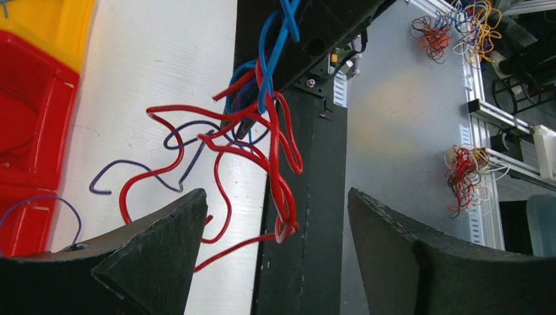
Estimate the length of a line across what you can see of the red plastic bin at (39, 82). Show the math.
True size ≈ 12.3 cm
Edge pixels: (39, 50), (39, 188)
Apparent size = 188 - 50 = 138 px
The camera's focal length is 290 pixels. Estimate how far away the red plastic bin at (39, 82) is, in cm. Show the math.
Depth = focal length × true size / apparent size = 290 × 12.3 / 138 = 25.8 cm
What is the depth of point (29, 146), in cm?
27.6
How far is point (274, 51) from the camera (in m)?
0.12
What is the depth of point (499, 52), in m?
2.81
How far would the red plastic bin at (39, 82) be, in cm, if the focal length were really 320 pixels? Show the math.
Depth = focal length × true size / apparent size = 320 × 12.3 / 138 = 28.5 cm
